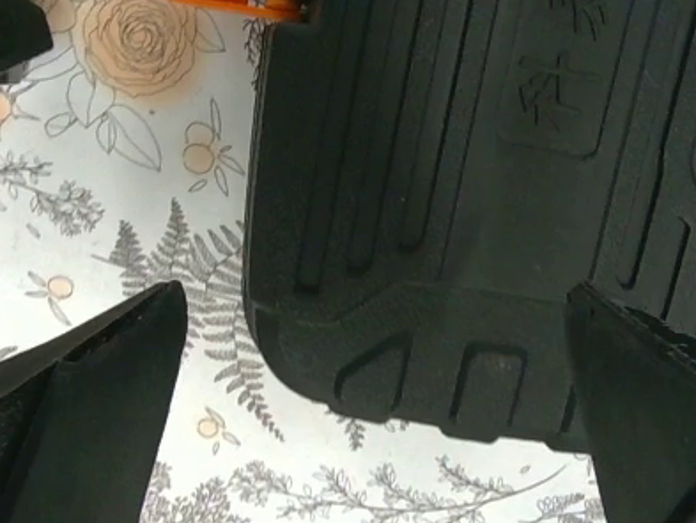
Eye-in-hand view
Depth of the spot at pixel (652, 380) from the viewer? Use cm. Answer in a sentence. The distance from the camera to the spot at pixel (652, 380) is 10.3 cm.
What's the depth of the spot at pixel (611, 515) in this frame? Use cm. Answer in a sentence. The depth of the spot at pixel (611, 515) is 12.4 cm.
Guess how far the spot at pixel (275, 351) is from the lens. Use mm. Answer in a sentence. The depth of the spot at pixel (275, 351) is 189 mm.
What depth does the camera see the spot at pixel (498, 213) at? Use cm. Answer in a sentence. The range from the camera to the spot at pixel (498, 213) is 17.8 cm.
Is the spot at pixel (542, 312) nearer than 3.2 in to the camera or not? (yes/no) No.
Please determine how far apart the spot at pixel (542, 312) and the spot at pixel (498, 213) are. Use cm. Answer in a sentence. Between the spot at pixel (542, 312) and the spot at pixel (498, 213), the distance is 3.1 cm.
